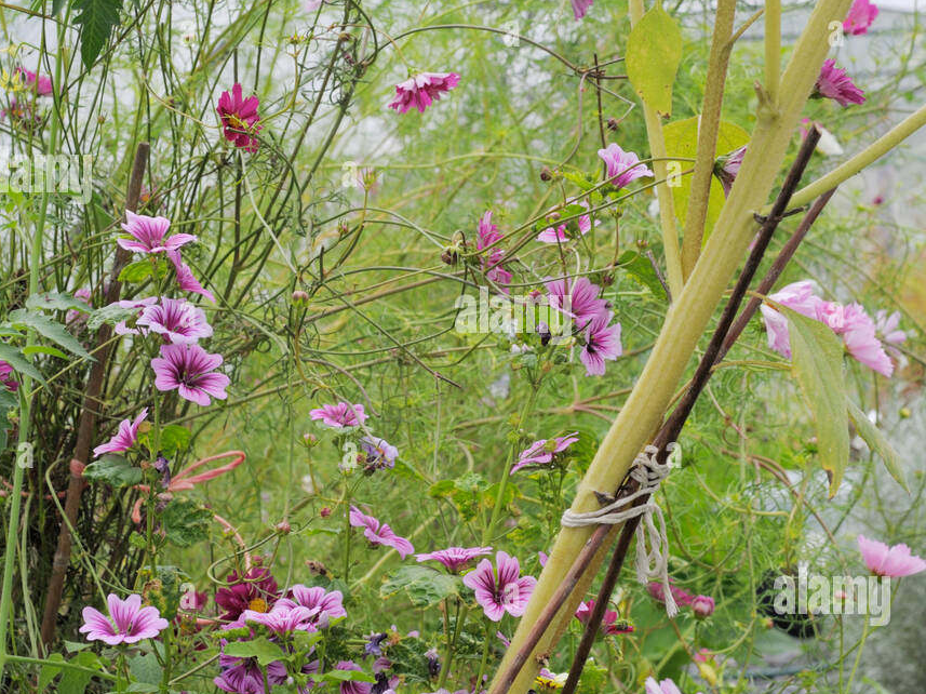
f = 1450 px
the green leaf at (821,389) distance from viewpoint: 83 cm
